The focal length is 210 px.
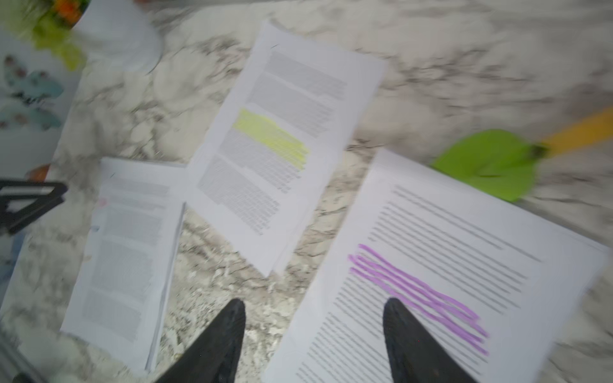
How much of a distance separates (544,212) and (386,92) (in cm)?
19.6

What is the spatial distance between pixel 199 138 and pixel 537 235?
1.449ft

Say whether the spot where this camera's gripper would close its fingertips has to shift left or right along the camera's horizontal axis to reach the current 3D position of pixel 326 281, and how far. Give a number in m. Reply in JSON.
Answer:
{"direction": "right", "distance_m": 0.022}

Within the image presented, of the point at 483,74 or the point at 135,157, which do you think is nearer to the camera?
the point at 483,74

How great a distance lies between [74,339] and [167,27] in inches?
21.95

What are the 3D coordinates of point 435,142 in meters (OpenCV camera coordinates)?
(0.145, -0.051, 0.244)

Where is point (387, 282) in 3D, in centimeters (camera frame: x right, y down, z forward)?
(8.8, 9.6, 23.8)

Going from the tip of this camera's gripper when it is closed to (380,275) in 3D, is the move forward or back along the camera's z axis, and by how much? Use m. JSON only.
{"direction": "forward", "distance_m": 0.146}

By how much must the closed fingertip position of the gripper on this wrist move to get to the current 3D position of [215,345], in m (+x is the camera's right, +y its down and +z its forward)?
(-0.031, -0.003, -0.025)

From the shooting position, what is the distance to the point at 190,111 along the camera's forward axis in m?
0.367

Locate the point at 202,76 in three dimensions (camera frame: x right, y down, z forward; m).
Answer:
(-0.183, -0.184, 0.370)

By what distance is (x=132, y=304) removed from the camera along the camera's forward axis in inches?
13.59

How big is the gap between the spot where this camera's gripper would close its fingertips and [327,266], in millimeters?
170

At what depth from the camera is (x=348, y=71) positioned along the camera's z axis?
0.288 m

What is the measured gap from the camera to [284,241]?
0.920 ft

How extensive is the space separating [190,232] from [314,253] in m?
0.201

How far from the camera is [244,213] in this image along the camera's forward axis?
1.003 feet

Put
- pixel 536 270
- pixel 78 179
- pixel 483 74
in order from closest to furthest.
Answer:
pixel 536 270 → pixel 483 74 → pixel 78 179

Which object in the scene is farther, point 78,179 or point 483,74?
point 78,179

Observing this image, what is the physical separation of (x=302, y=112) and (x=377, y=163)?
0.403 feet

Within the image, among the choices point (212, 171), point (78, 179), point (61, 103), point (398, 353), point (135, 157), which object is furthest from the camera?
point (61, 103)

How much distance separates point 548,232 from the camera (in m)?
0.202

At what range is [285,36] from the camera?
32.8 centimetres

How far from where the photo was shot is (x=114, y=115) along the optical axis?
1.408 ft

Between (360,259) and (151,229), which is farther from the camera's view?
(151,229)

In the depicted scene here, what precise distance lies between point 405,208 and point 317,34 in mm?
260

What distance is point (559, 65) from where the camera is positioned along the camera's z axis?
21.9 cm
